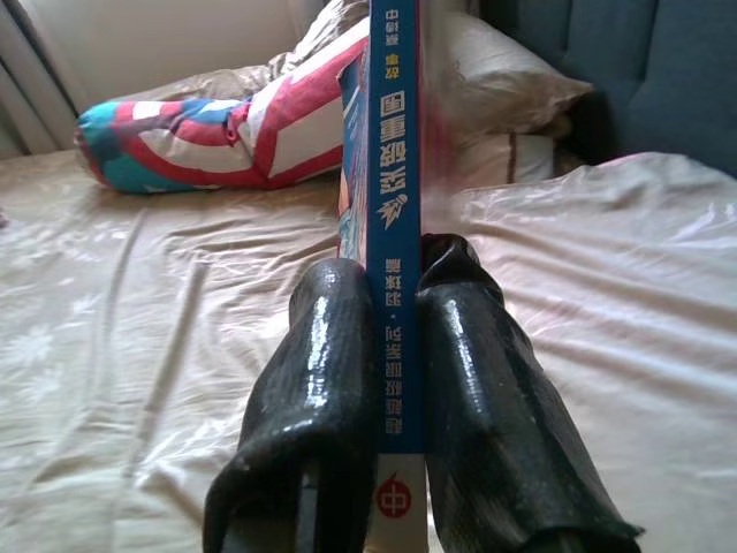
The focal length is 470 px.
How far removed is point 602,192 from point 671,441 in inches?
14.97

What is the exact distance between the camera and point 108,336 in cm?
71.3

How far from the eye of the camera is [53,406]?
61.3cm

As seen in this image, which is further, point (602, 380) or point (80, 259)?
point (80, 259)

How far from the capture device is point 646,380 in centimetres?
38.5

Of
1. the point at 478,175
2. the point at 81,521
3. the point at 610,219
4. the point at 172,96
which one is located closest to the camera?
the point at 81,521

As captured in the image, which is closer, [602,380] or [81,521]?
[602,380]

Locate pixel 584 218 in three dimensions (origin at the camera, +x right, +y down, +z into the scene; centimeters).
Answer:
(28.3, -7.0, 58.9)

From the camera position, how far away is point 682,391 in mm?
370

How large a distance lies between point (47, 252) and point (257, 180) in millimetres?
454

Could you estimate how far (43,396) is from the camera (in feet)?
2.064

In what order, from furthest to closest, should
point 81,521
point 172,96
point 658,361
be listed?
point 172,96, point 81,521, point 658,361

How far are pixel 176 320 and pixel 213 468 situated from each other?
0.973 ft

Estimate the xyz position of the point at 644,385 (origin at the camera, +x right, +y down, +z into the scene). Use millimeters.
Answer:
(234, 94, 382)

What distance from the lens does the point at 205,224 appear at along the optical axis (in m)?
0.946

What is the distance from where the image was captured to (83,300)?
2.633 feet

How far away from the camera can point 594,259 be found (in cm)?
51.8

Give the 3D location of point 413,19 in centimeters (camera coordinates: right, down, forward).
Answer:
(1.1, -5.5, 9.9)

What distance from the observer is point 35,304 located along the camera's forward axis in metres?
0.814

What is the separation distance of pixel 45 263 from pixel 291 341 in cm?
105.9

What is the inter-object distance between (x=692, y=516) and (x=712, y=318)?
0.629 feet

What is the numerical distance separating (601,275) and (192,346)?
0.546m

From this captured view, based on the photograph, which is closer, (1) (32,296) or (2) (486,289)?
(2) (486,289)
